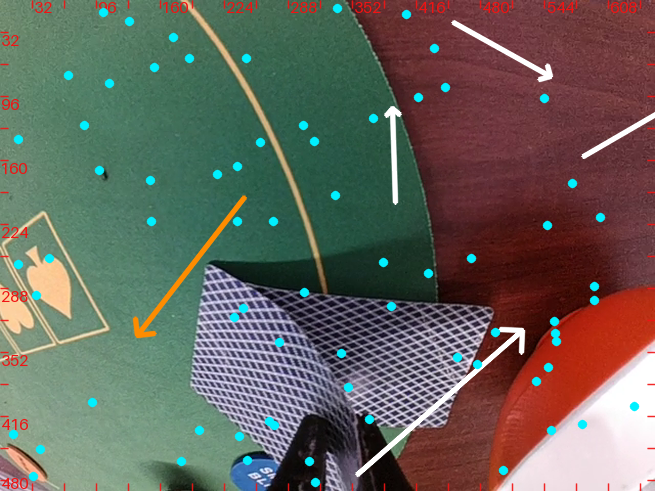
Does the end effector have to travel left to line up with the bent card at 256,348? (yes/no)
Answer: Yes
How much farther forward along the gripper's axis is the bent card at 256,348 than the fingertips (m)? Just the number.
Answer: 0.021
